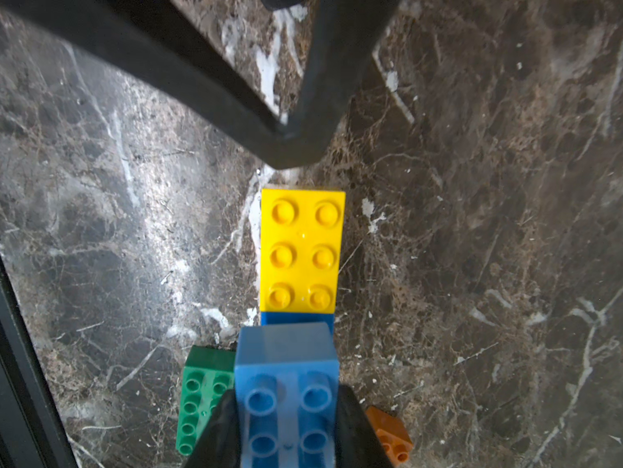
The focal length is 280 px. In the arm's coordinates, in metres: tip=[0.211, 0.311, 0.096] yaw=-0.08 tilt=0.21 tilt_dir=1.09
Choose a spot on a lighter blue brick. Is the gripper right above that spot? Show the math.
Lighter blue brick: pixel (286, 362)
Spot straight below the gripper: (288, 404)
Gap right in the picture ≈ -0.001 m
Gap up in the picture ≈ 0.021 m
Picture right, in the arm's axes = (cos(yaw), sin(yaw)) = (cos(-0.08), sin(-0.08)) = (0.997, -0.080)
Picture up, in the arm's axes = (-sin(yaw), cos(yaw)) = (0.080, 0.997)
Move = gap right × picture right + gap up × picture up = -0.001 × (0.997, -0.080) + 0.021 × (0.080, 0.997) = (0.001, 0.021) m
Target = tip + move = (0.211, 0.311) + (0.001, 0.021) = (0.212, 0.332) m
Distance to move = √(0.001² + 0.021²) = 0.021 m
Lined up (within 0.02 m)? 0.021 ≥ 0.02, so no
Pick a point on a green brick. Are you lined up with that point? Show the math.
Green brick: pixel (198, 401)
Spot straight below the gripper: (288, 404)
Gap right in the picture ≈ -0.050 m
Gap up in the picture ≈ -0.058 m
Picture right, in the arm's axes = (cos(yaw), sin(yaw)) = (cos(-0.08), sin(-0.08)) = (0.997, -0.080)
Picture up, in the arm's axes = (-sin(yaw), cos(yaw)) = (0.080, 0.997)
Move = gap right × picture right + gap up × picture up = -0.050 × (0.997, -0.080) + (-0.058) × (0.080, 0.997) = (-0.054, -0.054) m
Target = tip + move = (0.211, 0.311) + (-0.054, -0.054) = (0.157, 0.257) m
Distance to move = √((-0.054)² + (-0.054)²) = 0.076 m
Lined up (within 0.02 m)? 0.076 ≥ 0.02, so no
